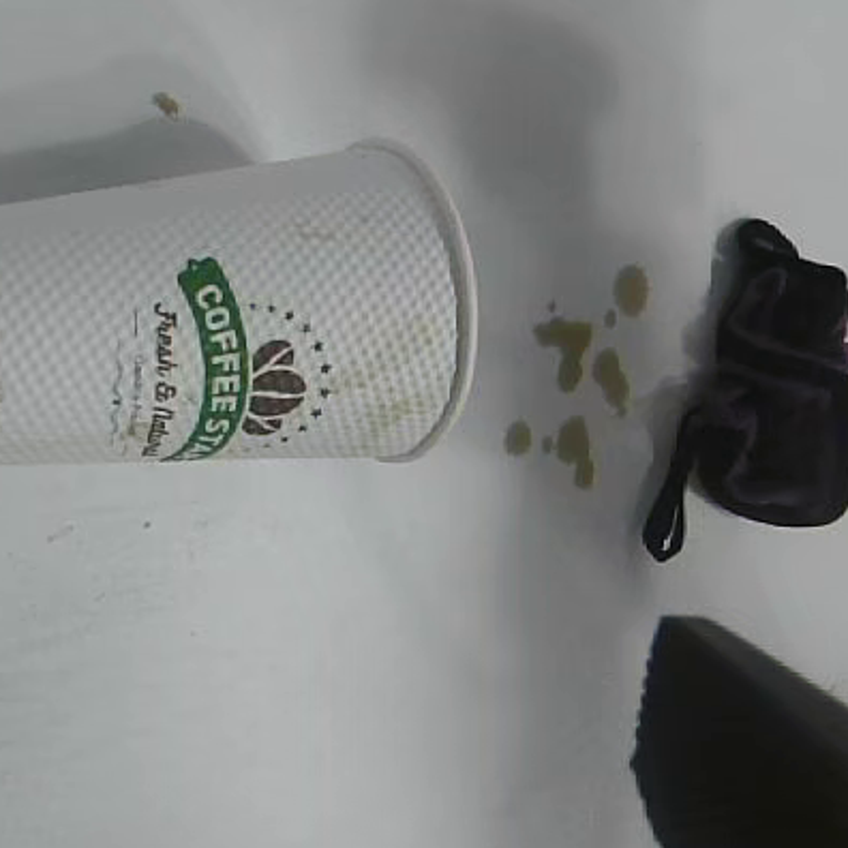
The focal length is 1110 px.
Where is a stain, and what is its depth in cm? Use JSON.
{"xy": [568, 337], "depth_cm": 36.3}
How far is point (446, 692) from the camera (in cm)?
38.5
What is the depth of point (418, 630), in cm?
37.2
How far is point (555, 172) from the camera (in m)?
0.353
